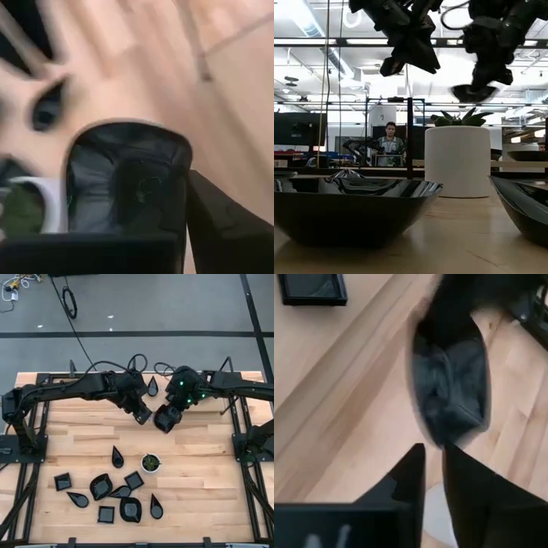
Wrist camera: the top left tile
Depth comparison of pixel (14, 229) and pixel (171, 83): the farther is pixel (171, 83).
Measured from the camera, pixel (17, 186) is 27.2 centimeters away.
From where the picture was taken, pixel (210, 137) is about 28.5 centimeters away.
The distance from the camera to pixel (78, 125) minus the distance to pixel (2, 246) comes out to 31.4 centimeters.
